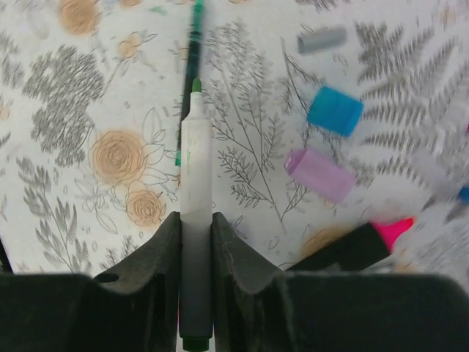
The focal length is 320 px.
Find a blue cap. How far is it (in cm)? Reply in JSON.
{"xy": [335, 110], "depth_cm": 21.2}
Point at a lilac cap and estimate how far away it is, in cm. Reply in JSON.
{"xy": [314, 171], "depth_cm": 21.1}
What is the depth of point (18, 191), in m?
0.24
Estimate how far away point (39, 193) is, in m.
0.24
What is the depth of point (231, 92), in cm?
22.6
